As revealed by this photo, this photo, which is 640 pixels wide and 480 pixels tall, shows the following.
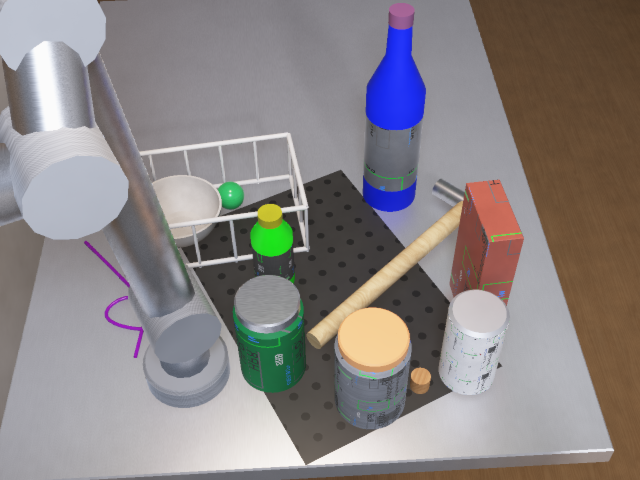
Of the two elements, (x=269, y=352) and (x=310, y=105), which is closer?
(x=269, y=352)

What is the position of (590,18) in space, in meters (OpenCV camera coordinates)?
(1.015, -0.831, 3.061)

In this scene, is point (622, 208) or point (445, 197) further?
point (622, 208)

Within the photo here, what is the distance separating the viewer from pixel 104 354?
998 mm

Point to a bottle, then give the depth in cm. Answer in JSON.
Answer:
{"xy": [394, 119], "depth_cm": 102.9}

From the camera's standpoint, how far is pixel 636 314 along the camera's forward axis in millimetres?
2138

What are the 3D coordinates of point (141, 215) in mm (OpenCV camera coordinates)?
(-160, -22, 730)

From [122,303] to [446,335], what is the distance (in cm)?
42.1

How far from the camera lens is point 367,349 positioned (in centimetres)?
84.0

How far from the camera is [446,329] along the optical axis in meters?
0.90

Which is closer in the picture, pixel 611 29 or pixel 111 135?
pixel 111 135

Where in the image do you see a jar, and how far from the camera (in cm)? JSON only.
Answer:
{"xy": [270, 333], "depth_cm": 87.1}

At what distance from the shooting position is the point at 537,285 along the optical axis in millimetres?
1062

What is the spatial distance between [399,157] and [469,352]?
0.30 m

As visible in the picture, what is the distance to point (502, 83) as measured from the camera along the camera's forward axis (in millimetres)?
2802

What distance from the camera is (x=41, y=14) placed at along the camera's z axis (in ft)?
1.79

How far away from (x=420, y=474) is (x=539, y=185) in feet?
3.38

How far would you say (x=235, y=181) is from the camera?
1.19 metres

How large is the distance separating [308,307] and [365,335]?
0.656 feet
